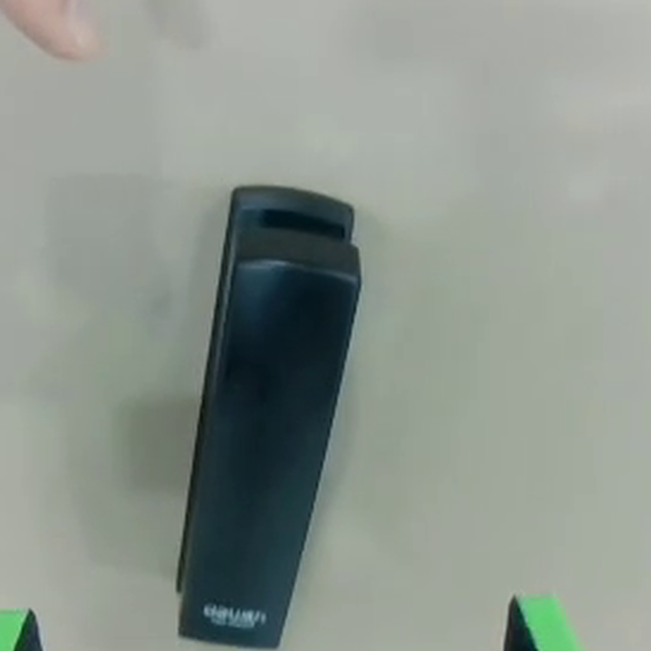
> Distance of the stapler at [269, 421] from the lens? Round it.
19 cm
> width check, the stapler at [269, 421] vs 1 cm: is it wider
yes
